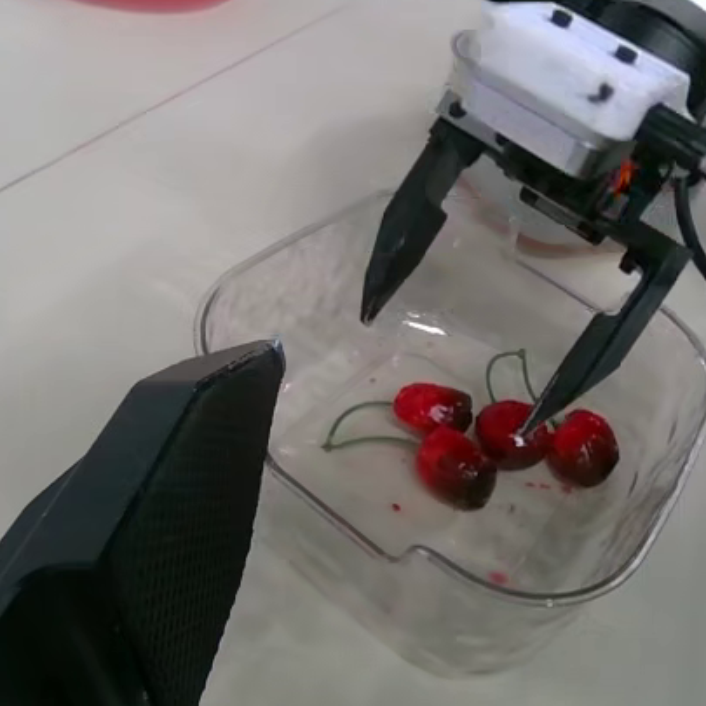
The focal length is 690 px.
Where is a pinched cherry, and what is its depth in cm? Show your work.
Position in the image: (583, 455)
Edge pixels: (573, 484), (596, 416)
Apparent size = √((596 − 573)² + (484 − 416)²) = 72 px
Physical size ≈ 3.0 cm
Distance from the camera = focal length × physical size / apparent size = 690 × 3.0 / 72 = 28.8 cm
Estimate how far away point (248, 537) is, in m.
0.085
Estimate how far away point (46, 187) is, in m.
0.336
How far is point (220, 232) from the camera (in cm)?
34.3
